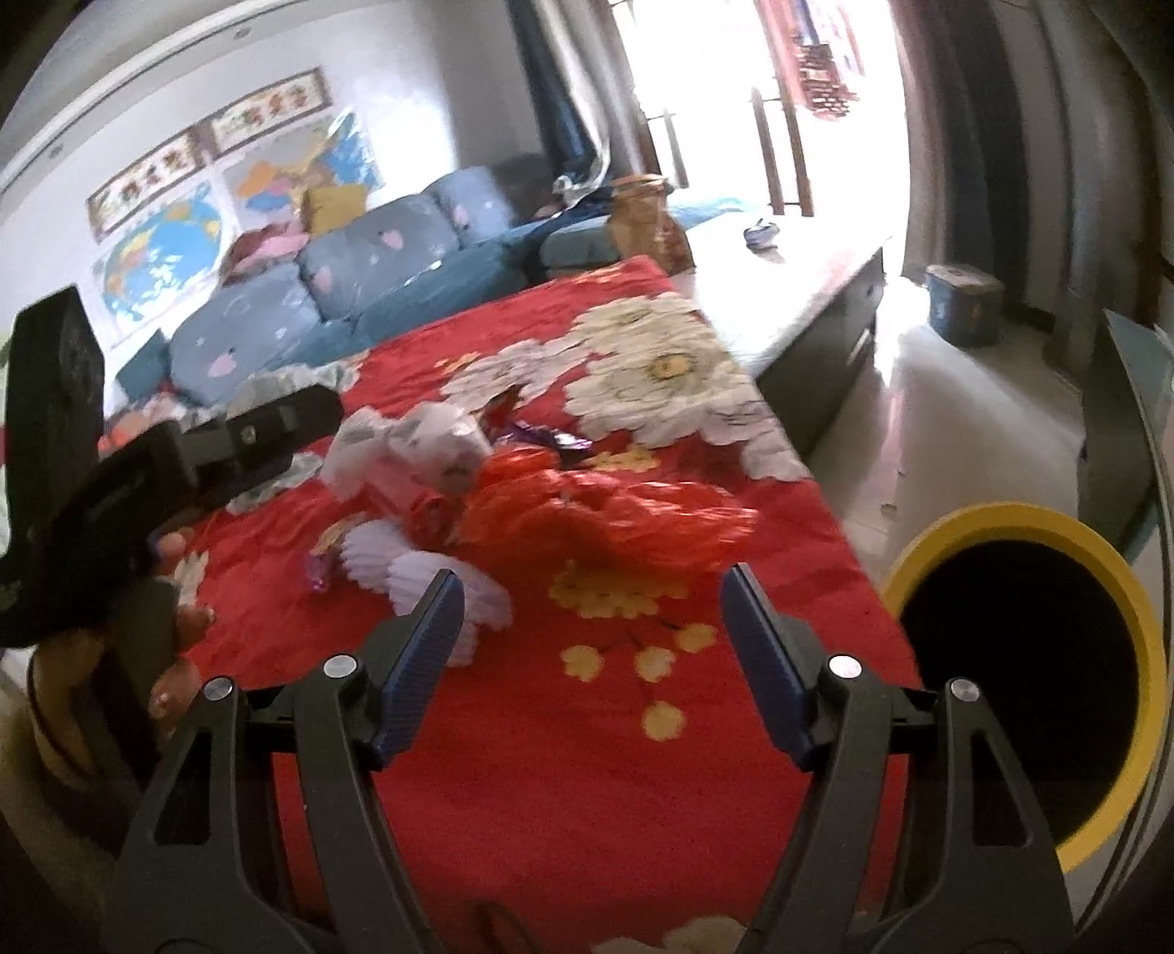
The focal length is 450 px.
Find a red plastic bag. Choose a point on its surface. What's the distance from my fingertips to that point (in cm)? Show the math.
Where the fingertips would meet: at (590, 592), depth ≈ 12.9 cm
Red plastic bag: at (527, 511), depth ≈ 20.7 cm
Forward = object depth - fingertip depth = 20.7 - 12.9 = 7.8 cm
Right of the fingertips ≈ -2.8 cm
Down from the fingertips ≈ -1.6 cm
Total distance = √(forward² + right² + down²) = √(7.8² + (-2.8)² + (-1.6)²) = 8.4 cm
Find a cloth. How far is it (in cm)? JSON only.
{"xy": [593, 780], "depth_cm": 14.5}
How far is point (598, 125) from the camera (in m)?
2.109
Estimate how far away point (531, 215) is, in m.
2.671
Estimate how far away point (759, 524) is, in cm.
22.3
